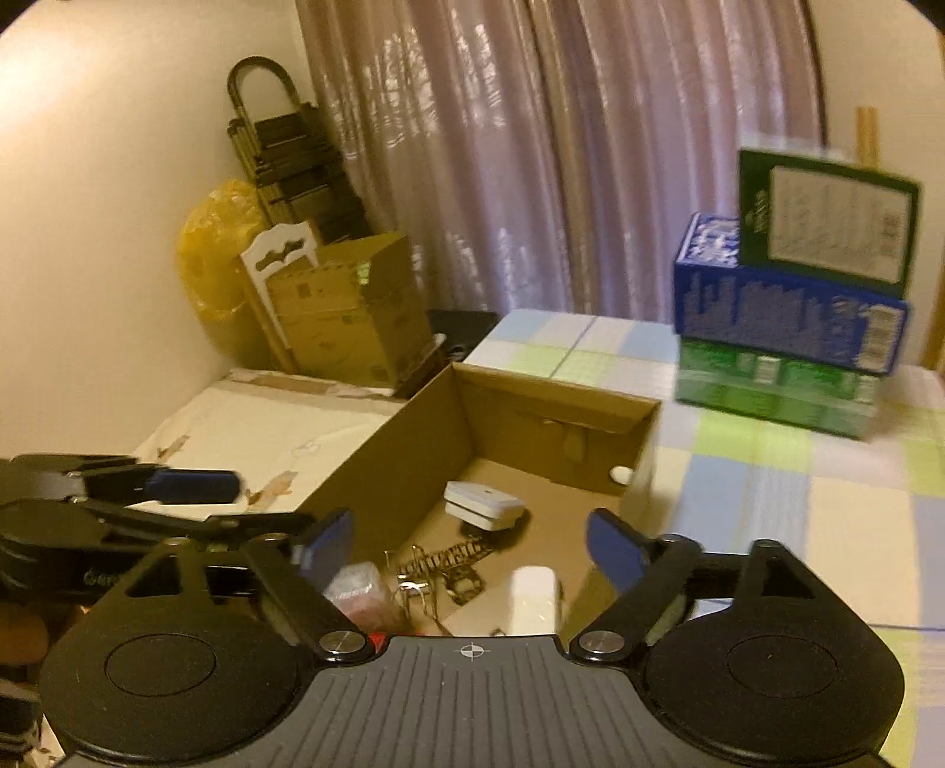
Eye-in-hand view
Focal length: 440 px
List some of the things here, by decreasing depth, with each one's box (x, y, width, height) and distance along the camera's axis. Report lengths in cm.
yellow plastic bag: [176, 180, 97, 189]; 122.4 cm
brown cardboard box: [268, 233, 166, 155]; 116.7 cm
green box: [676, 339, 206, 99]; 44.1 cm
open cardboard box: [299, 364, 361, 274]; 41.5 cm
blue box: [674, 213, 236, 162]; 40.4 cm
white small box: [444, 481, 80, 50]; 37.9 cm

